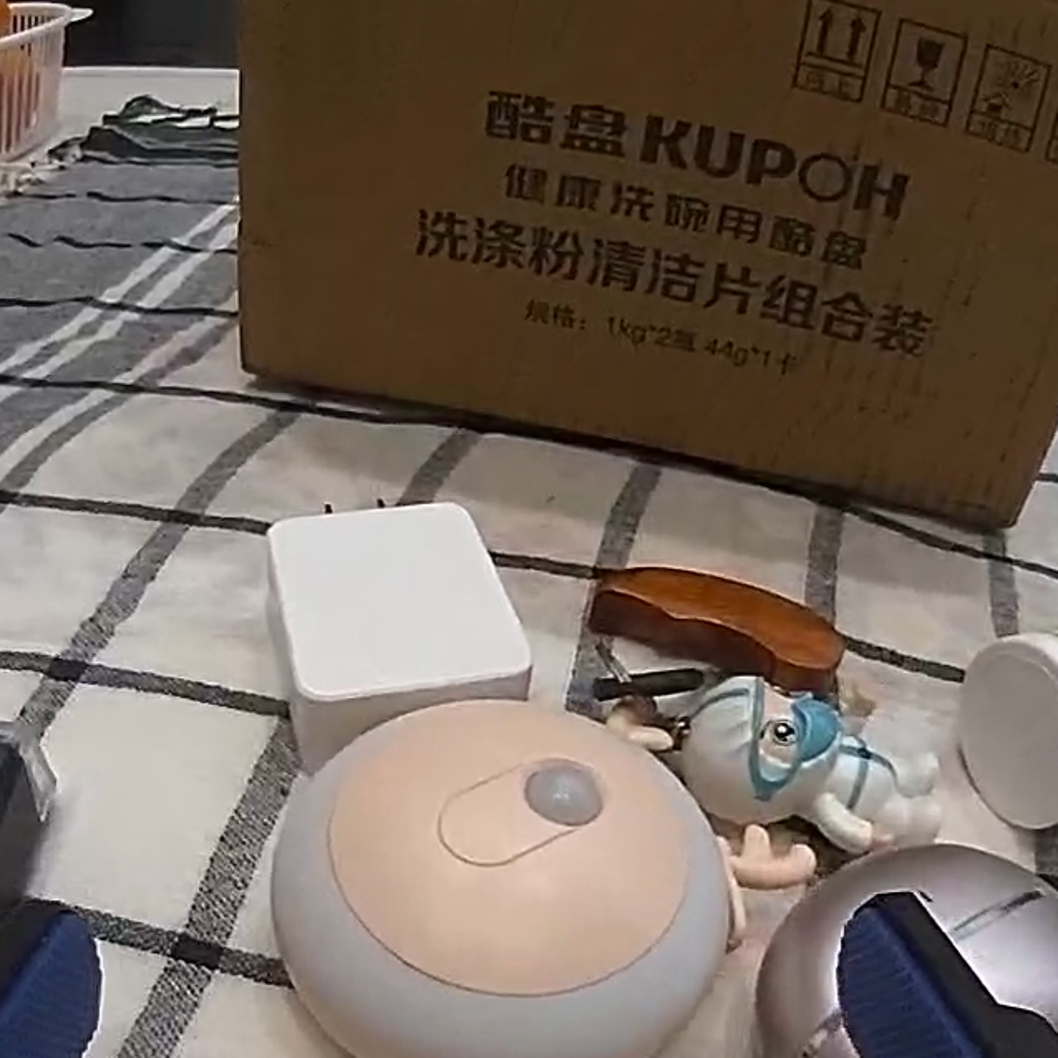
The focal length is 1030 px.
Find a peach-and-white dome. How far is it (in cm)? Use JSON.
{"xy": [501, 914], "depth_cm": 13.5}
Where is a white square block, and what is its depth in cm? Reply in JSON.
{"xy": [393, 624], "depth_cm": 19.0}
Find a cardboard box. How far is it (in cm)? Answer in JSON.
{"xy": [684, 234], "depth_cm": 23.2}
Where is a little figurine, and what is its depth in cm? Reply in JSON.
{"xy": [800, 773], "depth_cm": 17.3}
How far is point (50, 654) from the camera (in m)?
0.21
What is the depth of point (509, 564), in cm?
24.2
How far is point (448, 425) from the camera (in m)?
0.29
